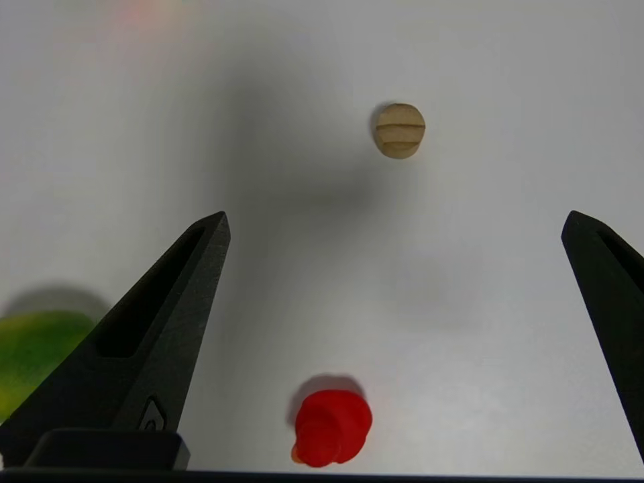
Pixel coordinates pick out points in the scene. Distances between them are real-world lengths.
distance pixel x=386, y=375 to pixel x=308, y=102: 20.0 cm
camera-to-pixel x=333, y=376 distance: 29.4 cm
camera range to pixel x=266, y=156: 31.5 cm
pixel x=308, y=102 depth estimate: 31.9 cm
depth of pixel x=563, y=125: 30.6 cm
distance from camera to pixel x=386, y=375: 29.2 cm
